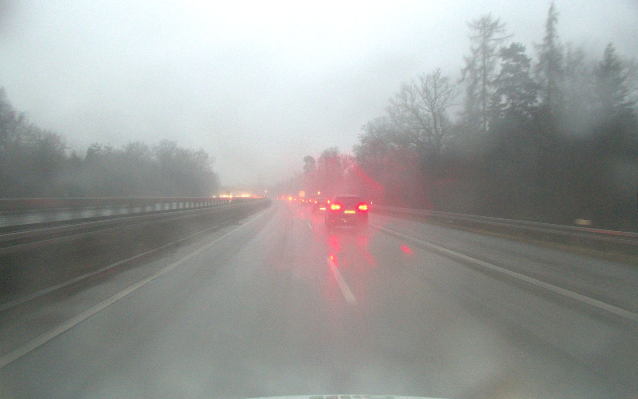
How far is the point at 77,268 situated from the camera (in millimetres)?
9833

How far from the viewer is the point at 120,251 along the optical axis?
12557 mm

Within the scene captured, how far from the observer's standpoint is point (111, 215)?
14.8 metres

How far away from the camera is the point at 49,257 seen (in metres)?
10.7

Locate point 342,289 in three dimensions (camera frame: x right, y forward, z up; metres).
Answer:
(0.30, 8.62, -1.43)

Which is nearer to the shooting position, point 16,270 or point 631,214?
point 16,270

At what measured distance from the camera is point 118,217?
1478 cm

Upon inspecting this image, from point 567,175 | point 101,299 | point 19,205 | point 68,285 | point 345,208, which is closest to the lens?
point 101,299

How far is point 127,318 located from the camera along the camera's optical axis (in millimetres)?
6480

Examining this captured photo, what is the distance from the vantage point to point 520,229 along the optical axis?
30.8m

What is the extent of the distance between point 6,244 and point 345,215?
16149mm

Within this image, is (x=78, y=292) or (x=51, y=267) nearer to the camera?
(x=78, y=292)

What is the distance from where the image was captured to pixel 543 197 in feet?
91.8

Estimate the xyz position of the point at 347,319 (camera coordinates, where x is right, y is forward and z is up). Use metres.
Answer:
(0.31, 6.96, -1.52)

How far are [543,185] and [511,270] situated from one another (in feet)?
58.2

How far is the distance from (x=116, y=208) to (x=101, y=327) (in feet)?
29.8

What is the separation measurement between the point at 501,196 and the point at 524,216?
27.4ft

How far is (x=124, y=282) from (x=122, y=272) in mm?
1957

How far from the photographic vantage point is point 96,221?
1329cm

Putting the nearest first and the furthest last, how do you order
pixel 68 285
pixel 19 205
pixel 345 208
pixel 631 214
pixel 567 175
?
pixel 68 285, pixel 19 205, pixel 631 214, pixel 345 208, pixel 567 175

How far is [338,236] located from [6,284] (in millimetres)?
16653

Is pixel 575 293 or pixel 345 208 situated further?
pixel 345 208

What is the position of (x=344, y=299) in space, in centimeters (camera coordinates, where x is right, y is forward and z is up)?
(31, 812, -148)
